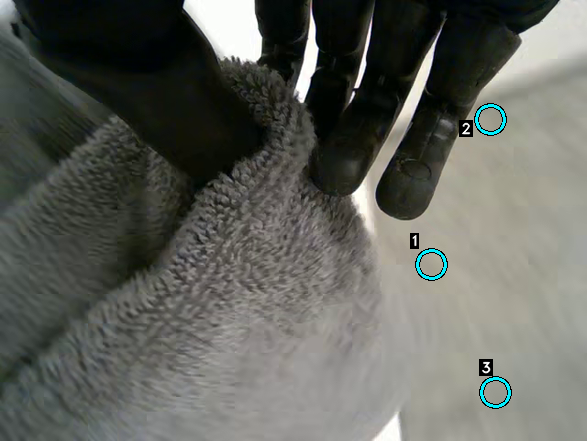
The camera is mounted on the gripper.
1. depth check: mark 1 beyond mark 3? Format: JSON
{"value": true}
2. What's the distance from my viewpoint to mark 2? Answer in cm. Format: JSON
{"value_cm": 74.5}
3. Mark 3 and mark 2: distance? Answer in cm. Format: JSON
{"value_cm": 52.3}
